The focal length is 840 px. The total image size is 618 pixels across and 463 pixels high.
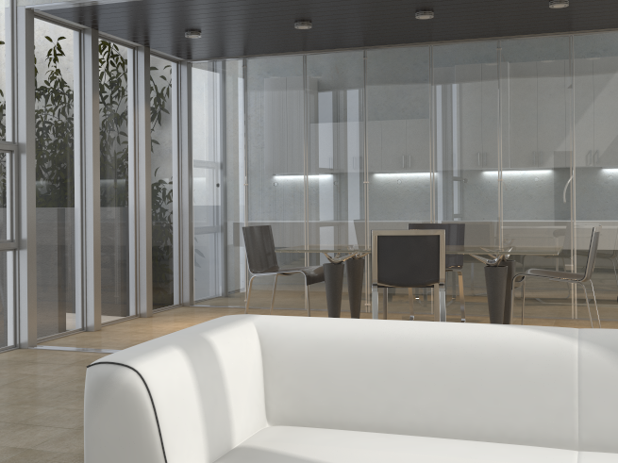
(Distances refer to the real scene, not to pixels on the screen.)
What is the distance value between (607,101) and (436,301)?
2666 mm

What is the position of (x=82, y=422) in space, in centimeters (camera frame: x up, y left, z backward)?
(-99, 117, -436)

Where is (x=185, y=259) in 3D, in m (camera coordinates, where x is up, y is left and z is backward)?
(-0.31, 1.36, -9.19)

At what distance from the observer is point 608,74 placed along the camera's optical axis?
7.71m

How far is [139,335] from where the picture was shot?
7234 mm

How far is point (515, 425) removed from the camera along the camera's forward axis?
8.59ft

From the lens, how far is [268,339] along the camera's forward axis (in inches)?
116

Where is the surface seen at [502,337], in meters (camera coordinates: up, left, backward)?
(-0.34, -0.62, -2.70)

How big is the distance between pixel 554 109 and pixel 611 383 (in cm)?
576

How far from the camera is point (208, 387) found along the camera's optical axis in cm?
254

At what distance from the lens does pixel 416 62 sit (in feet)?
27.2

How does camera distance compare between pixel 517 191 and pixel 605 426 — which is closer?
pixel 605 426

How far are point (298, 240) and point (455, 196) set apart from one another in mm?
1705

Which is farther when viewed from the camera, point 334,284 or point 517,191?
point 517,191

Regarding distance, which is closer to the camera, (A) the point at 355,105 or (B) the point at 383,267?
(B) the point at 383,267

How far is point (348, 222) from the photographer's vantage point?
337 inches

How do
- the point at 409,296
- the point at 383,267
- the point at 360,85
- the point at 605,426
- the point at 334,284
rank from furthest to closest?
the point at 360,85 → the point at 409,296 → the point at 334,284 → the point at 383,267 → the point at 605,426

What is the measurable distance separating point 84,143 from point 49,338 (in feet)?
5.70

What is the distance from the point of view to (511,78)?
26.2 ft

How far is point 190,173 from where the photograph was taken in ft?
30.1

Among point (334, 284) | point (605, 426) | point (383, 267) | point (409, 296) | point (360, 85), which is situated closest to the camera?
point (605, 426)

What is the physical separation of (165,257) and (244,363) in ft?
20.5

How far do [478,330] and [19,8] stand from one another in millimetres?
5162
